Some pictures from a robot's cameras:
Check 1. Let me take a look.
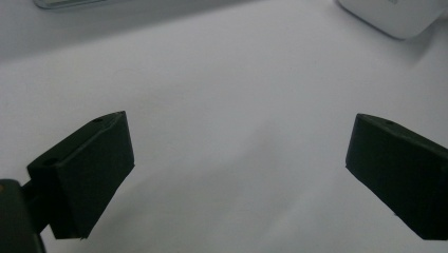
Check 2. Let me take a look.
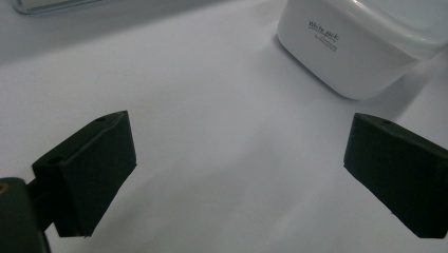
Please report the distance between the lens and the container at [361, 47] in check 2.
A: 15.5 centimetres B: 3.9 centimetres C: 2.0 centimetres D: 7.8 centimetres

A: 15.5 centimetres

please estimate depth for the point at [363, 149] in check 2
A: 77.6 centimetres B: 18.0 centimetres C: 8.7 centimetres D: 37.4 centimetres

C: 8.7 centimetres

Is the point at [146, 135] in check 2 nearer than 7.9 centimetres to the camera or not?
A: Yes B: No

B: No

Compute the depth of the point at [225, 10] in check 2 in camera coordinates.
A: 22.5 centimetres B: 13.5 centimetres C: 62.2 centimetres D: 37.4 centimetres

A: 22.5 centimetres

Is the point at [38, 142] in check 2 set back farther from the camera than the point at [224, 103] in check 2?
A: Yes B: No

B: No

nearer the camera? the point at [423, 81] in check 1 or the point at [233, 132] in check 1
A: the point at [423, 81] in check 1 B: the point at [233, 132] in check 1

B: the point at [233, 132] in check 1

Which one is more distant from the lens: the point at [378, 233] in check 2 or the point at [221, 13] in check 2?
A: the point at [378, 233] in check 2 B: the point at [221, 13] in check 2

B: the point at [221, 13] in check 2

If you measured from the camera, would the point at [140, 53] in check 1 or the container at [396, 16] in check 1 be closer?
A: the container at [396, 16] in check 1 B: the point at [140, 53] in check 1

B: the point at [140, 53] in check 1

